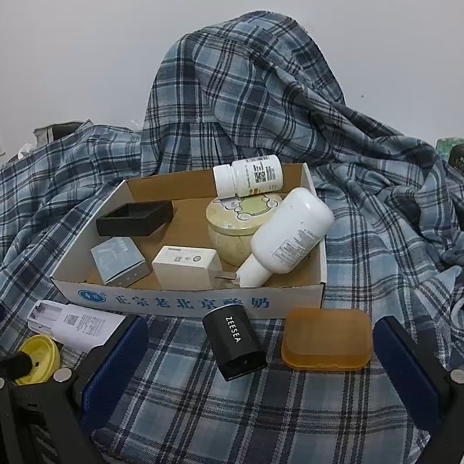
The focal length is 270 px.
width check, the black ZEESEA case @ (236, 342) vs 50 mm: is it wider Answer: no
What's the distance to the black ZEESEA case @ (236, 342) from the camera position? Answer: Roughly 16 cm.
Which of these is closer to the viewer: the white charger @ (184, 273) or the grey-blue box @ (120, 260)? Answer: The nearer one is the white charger.
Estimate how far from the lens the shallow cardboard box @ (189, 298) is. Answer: The shallow cardboard box @ (189, 298) sits about 18 cm away.
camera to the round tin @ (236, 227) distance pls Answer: Looks like 22 cm.
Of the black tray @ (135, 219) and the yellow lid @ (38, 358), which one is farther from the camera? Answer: I'd go with the black tray.
